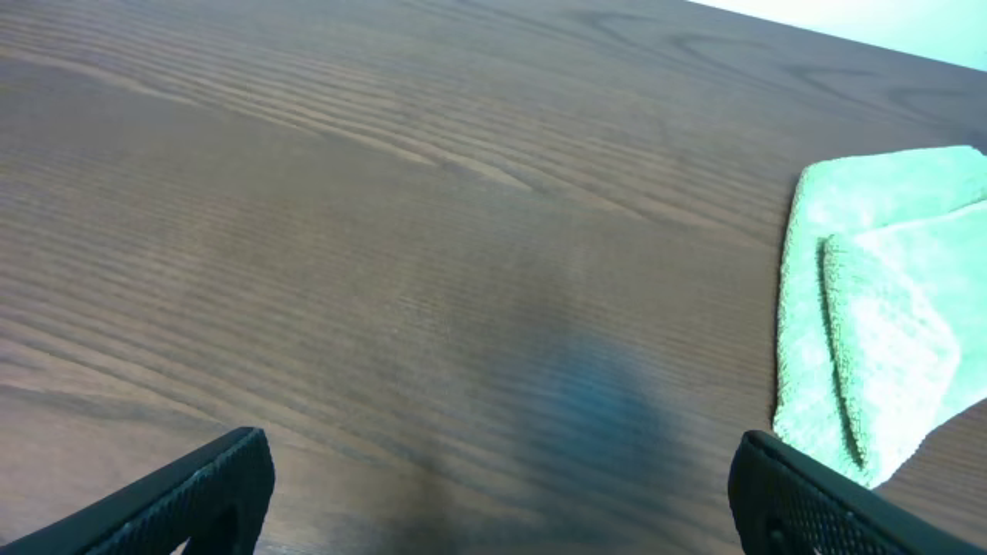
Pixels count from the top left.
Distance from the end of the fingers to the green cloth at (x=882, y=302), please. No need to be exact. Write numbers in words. Thirty centimetres.
